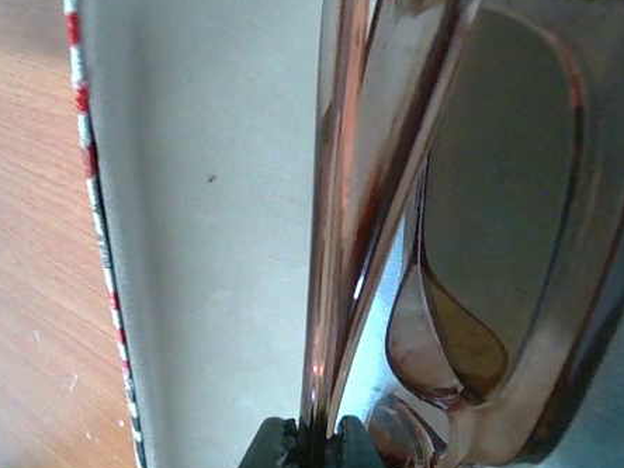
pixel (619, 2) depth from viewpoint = 7.5 cm
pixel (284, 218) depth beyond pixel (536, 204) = 3.9 cm
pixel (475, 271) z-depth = 10.5 cm
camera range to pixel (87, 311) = 22.8 cm
